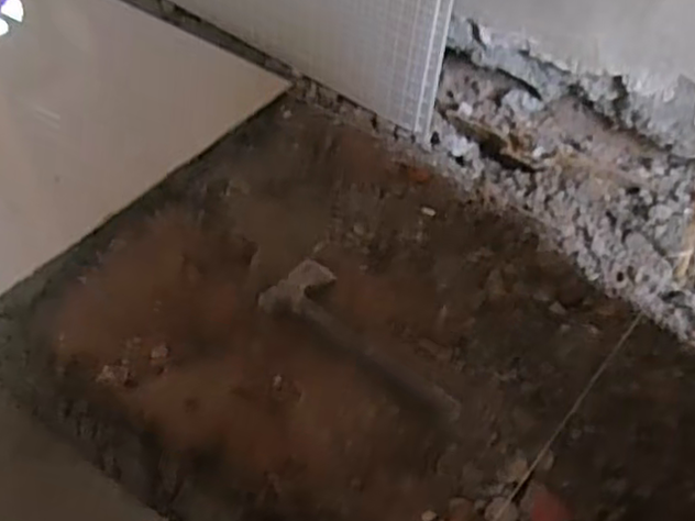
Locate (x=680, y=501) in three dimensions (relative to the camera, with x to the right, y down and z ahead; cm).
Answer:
(33.2, 24.1, 74.2)

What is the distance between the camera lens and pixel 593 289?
92.2 cm

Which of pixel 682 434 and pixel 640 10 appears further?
pixel 640 10

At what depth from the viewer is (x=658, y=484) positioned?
2.470 ft

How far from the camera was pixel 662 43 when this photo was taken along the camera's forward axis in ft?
3.06

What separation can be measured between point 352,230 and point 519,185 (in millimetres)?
243

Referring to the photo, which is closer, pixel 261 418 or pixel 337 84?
pixel 261 418

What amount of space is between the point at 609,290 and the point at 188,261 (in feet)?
1.71

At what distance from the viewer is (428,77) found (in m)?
1.06

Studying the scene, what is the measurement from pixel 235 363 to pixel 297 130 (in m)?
0.40

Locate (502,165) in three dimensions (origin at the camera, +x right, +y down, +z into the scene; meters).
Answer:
(0.219, -0.132, 1.103)

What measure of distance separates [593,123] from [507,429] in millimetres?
498

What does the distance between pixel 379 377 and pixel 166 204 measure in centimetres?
38.5

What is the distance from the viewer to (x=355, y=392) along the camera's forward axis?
2.734 feet

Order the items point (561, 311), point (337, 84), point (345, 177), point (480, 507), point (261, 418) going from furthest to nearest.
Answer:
point (337, 84), point (345, 177), point (561, 311), point (261, 418), point (480, 507)

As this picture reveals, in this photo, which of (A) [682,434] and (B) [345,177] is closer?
(A) [682,434]

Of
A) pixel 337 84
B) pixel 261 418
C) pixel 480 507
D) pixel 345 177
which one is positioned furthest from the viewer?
pixel 337 84

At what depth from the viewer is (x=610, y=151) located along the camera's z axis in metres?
1.06

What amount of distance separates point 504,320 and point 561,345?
0.07 metres

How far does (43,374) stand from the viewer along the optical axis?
0.83 meters

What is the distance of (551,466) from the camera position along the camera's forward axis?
0.76m

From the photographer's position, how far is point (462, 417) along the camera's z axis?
2.610ft

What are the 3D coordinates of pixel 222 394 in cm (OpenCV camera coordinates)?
(-13.7, 14.8, 83.2)
